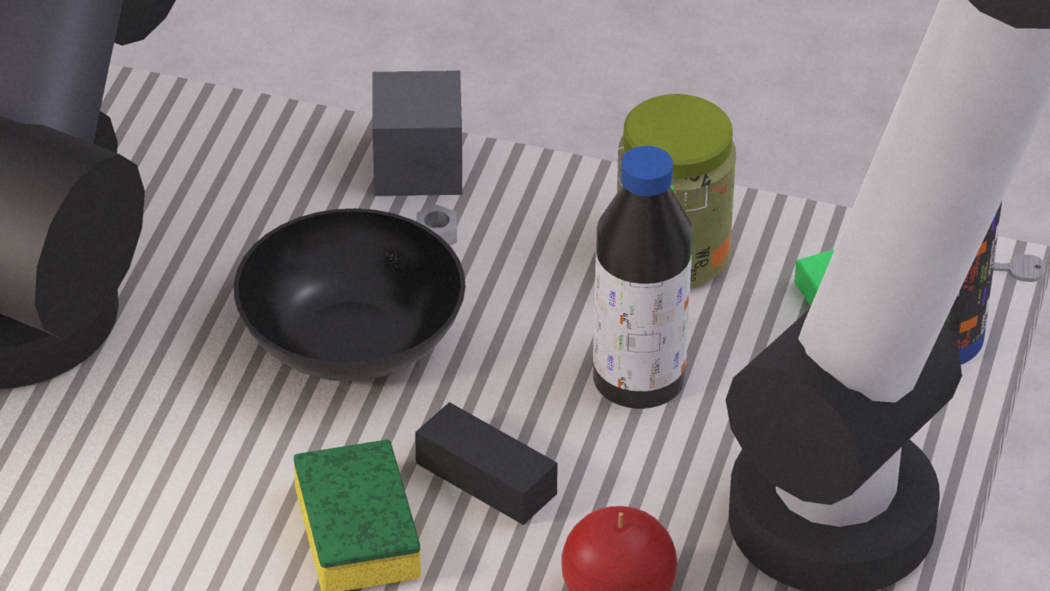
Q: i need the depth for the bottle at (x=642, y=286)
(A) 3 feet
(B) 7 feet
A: B
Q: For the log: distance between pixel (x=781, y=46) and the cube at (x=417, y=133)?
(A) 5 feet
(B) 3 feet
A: A
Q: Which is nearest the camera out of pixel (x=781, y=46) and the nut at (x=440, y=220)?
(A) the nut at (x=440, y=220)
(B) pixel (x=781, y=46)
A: A
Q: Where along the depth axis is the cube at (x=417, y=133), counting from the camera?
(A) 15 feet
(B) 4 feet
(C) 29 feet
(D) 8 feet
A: D
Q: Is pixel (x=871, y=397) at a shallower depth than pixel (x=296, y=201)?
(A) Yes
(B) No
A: A
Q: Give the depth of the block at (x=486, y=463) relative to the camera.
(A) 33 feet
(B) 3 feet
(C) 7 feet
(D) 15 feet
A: C
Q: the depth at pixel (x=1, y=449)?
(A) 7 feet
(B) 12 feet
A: A
